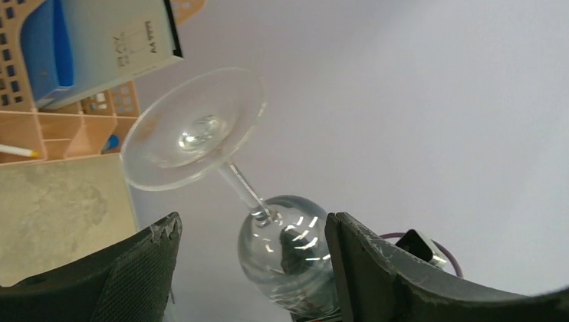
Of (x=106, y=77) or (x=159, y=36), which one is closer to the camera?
(x=159, y=36)

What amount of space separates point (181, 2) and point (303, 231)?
573mm

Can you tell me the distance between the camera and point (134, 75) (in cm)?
39.9

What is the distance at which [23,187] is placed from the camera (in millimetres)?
476

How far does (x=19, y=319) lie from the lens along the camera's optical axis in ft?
0.176

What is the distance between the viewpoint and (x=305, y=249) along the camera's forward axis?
18.8cm

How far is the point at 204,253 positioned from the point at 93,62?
0.486 metres

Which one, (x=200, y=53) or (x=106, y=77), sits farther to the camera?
(x=200, y=53)

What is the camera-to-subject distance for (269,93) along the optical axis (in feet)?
2.266

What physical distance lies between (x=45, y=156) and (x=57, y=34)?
0.155 meters

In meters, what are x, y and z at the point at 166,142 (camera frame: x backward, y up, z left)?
(-0.133, 0.007, 0.048)

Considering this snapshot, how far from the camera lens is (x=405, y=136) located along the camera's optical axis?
65.0cm

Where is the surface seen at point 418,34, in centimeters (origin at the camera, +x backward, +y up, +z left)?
(-62.8, 24.1, -25.4)

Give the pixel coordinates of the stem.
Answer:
[245, 190]

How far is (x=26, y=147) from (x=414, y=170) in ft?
2.099

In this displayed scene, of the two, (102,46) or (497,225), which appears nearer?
(102,46)

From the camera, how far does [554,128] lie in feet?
1.976

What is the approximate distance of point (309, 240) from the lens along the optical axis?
19.0 centimetres
